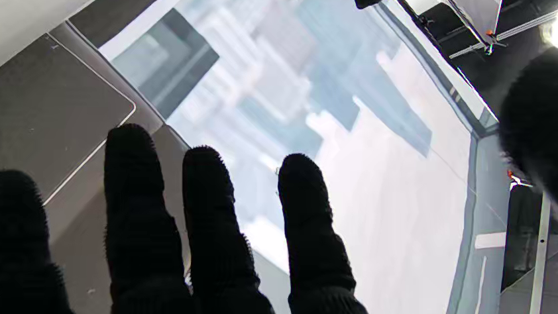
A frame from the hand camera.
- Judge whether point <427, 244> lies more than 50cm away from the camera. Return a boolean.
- True
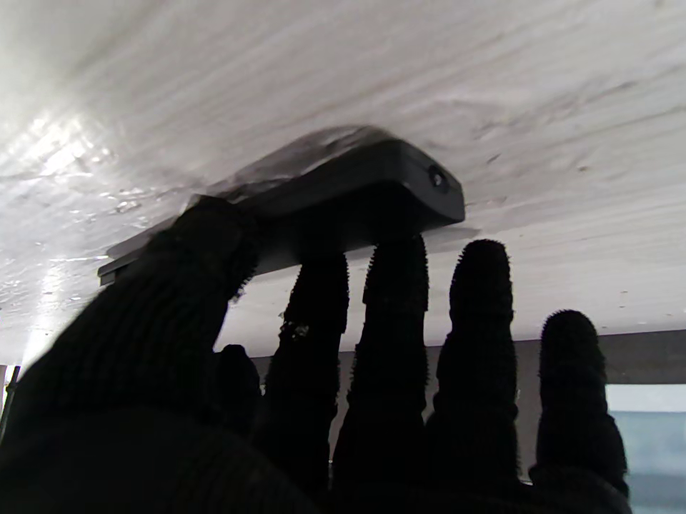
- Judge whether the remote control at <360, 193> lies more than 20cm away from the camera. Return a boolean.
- False
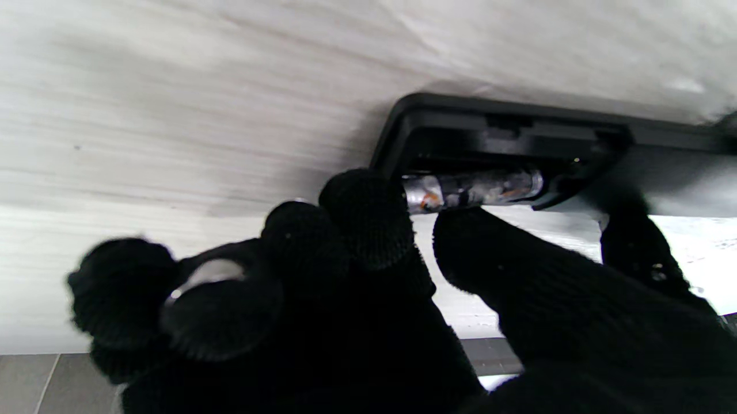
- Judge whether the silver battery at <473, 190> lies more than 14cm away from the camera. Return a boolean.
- False
